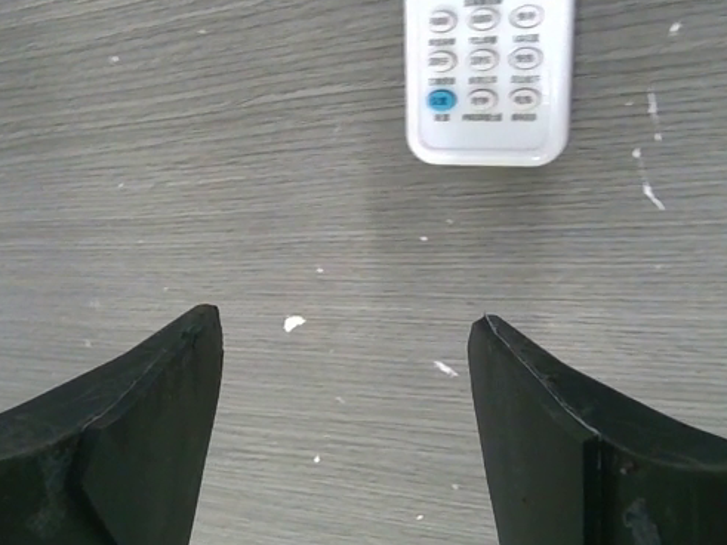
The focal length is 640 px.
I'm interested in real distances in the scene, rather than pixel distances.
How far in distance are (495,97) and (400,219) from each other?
0.206 ft

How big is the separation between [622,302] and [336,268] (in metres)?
0.10

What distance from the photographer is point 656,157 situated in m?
0.20

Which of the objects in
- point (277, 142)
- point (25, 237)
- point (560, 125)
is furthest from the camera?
point (25, 237)

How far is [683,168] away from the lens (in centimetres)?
19.7

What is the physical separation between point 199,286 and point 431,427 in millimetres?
115

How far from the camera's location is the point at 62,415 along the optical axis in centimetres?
8.4

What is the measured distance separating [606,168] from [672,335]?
6.0cm

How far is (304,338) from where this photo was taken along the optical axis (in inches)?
10.47

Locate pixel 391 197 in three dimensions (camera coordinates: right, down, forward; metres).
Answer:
(0.010, -0.028, 0.235)

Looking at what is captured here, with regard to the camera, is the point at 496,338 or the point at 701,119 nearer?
the point at 496,338

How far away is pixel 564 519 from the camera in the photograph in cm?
8.4

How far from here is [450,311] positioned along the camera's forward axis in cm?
23.9

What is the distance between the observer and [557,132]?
187 millimetres

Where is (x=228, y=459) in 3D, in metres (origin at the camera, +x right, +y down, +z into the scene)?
(-0.063, 0.087, 0.300)

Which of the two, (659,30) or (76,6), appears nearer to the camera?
(659,30)

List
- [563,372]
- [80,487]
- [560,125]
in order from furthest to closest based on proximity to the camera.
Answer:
[560,125], [563,372], [80,487]

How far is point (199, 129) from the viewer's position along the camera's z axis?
0.26 metres

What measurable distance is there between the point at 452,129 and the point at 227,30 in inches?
4.00

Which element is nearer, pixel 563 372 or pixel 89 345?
pixel 563 372

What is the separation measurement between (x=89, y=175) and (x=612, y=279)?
0.22m

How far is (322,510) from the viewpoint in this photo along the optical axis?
0.29 meters

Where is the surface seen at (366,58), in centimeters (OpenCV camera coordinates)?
(0.1, -7.5, 22.3)
